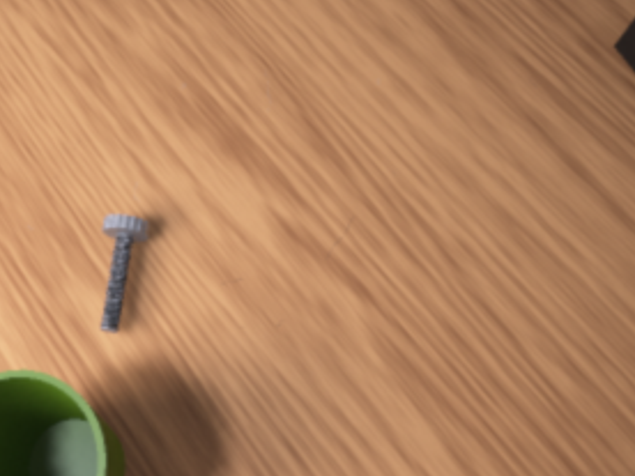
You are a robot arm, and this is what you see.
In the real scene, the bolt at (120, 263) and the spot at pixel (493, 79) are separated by 0.212 m, point to point.
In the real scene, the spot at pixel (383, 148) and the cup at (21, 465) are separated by 0.242 m, point to point.
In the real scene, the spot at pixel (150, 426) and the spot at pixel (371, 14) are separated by 0.249 m, point to point.
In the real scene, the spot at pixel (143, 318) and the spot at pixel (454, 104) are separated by 0.193 m, point to point.
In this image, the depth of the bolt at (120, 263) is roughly 0.350 m.
